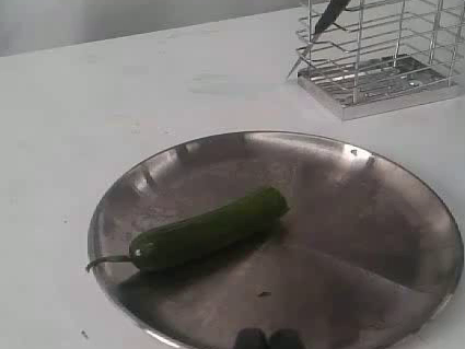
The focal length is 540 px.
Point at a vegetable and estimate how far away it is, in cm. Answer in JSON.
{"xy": [209, 231], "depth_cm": 36.1}
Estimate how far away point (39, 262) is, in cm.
36.7
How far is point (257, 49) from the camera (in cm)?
72.1
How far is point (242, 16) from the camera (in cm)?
84.7
